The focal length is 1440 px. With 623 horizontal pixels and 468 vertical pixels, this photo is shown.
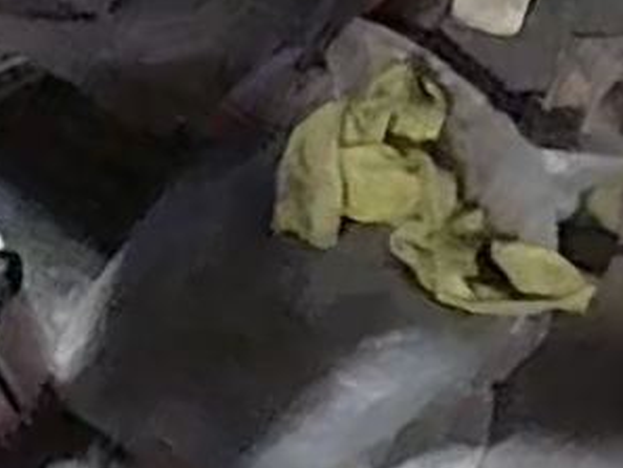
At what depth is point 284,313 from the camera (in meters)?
0.799

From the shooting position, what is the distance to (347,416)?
771 millimetres

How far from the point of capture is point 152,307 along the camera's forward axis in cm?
79.9

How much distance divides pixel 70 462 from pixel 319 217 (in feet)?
0.662

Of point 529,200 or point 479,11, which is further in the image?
point 479,11

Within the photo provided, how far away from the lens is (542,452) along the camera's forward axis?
0.812 m

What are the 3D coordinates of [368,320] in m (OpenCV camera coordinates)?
(0.031, 0.048, 0.798)

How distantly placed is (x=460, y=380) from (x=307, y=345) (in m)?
0.086

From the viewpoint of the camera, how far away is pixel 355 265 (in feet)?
2.646

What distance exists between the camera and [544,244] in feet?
2.492

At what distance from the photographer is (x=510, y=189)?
2.542ft

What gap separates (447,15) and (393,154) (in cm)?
16.7

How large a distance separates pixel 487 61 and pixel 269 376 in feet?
0.928

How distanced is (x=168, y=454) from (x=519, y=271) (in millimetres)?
217

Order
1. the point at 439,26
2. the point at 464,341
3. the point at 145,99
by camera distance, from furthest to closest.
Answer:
the point at 439,26
the point at 145,99
the point at 464,341

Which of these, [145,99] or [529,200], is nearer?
[529,200]

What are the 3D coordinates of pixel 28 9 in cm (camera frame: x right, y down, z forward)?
(-10.7, -8.5, 55.0)

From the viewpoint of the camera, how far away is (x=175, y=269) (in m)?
0.801

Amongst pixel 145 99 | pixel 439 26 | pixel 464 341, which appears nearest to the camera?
pixel 464 341

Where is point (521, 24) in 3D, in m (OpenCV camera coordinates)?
(0.134, -0.134, 0.925)

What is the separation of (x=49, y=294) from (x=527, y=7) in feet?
1.142

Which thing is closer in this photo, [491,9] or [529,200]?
[529,200]

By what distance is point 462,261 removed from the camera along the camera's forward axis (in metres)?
0.749
